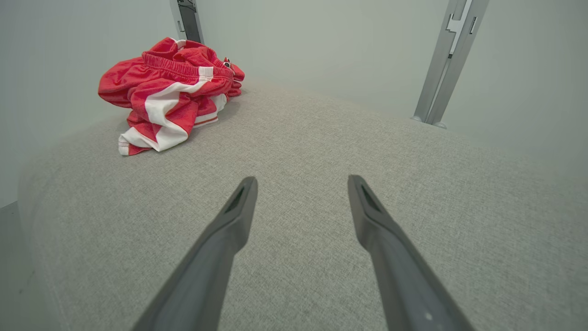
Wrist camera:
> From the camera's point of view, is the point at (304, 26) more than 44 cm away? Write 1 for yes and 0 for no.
1
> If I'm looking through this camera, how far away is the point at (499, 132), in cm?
Estimated at 56.5 cm.
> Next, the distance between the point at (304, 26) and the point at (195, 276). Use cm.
About 84.7 cm apart.
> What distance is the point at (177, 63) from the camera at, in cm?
About 32.3 cm from the camera.
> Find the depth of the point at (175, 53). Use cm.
About 37.2 cm from the camera.
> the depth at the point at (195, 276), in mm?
62 mm, roughly.
